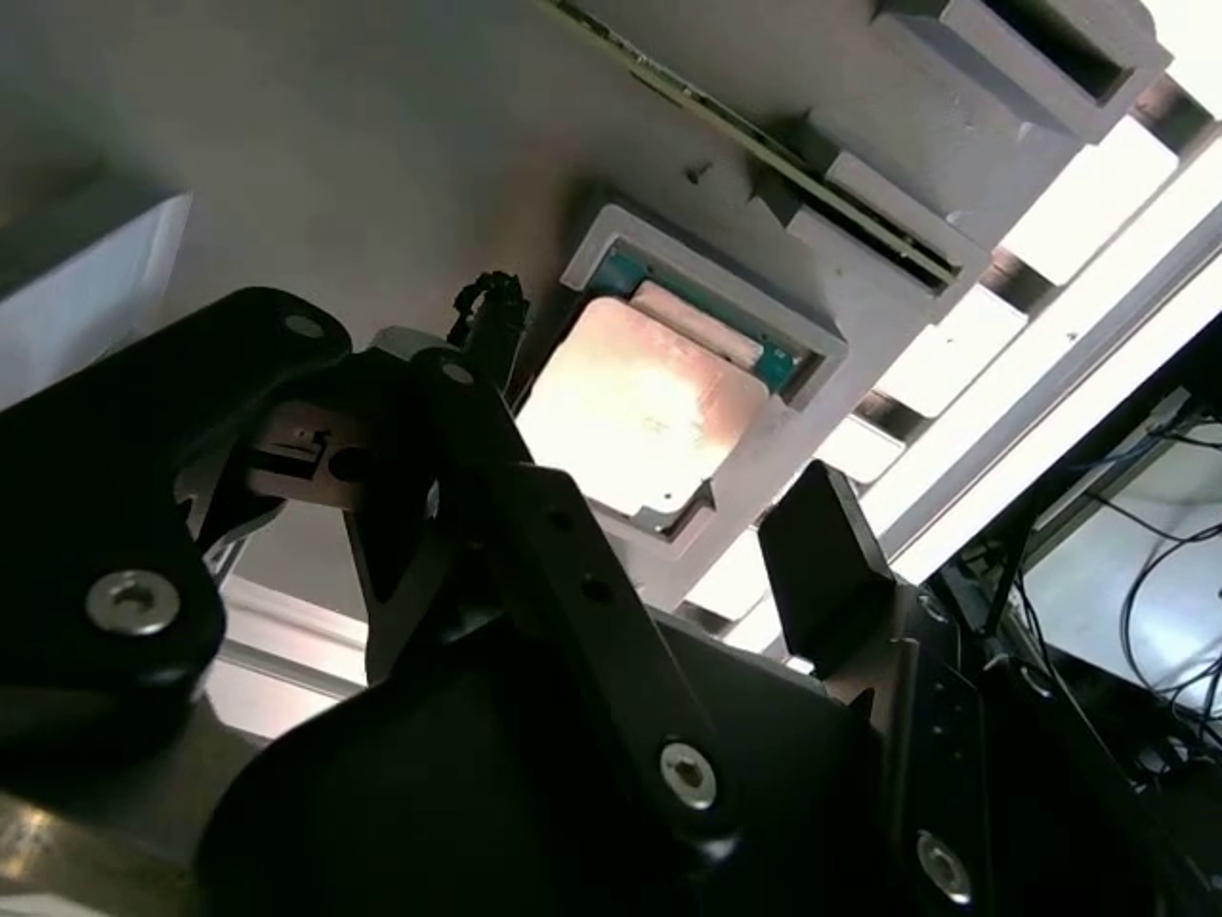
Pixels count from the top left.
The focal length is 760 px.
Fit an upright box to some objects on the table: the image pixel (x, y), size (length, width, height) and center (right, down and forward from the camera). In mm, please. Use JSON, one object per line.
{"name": "gray plastic slot holder", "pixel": [844, 170], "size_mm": [36, 15, 25], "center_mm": [46, -43, 135]}

